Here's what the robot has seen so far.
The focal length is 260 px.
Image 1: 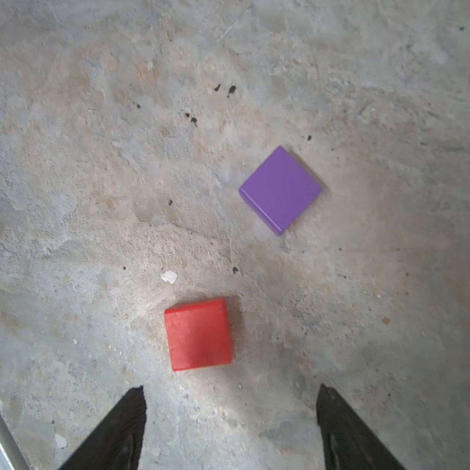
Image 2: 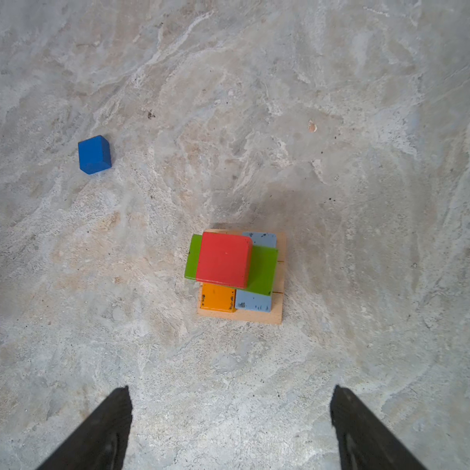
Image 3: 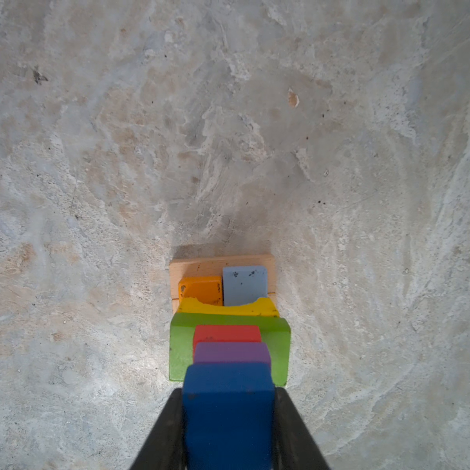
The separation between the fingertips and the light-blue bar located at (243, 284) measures 9 centimetres.
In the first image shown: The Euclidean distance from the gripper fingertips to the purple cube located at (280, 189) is 9 centimetres.
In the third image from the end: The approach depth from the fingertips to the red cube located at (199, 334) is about 4 centimetres.
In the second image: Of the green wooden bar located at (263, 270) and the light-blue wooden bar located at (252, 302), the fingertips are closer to the green wooden bar.
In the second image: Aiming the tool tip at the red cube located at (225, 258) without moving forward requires 0 centimetres left and 1 centimetre up.
